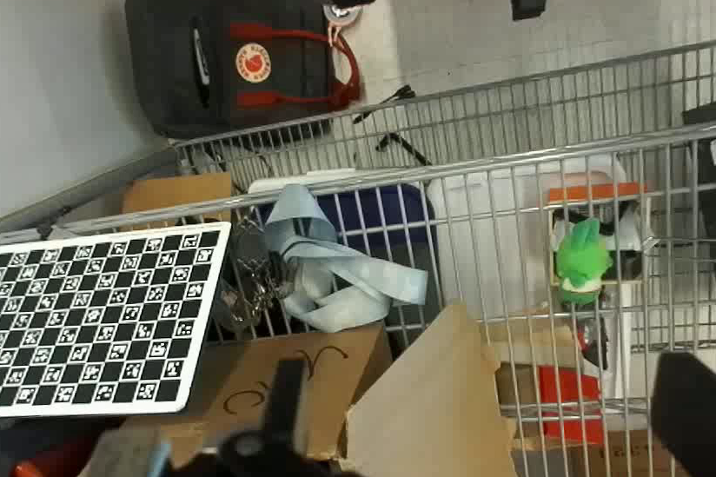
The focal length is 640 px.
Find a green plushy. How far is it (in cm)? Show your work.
Location: (583, 261)
Edge pixels: (556, 267), (610, 256)
Apparent size = √((610 - 556)² + (267 - 256)²) = 55 px
Physical size ≈ 4.8 cm
Depth = focal length × physical size / apparent size = 640 × 4.8 / 55 = 55.9 cm
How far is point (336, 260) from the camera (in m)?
0.609
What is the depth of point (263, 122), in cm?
123.7
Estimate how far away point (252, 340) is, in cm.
68.7
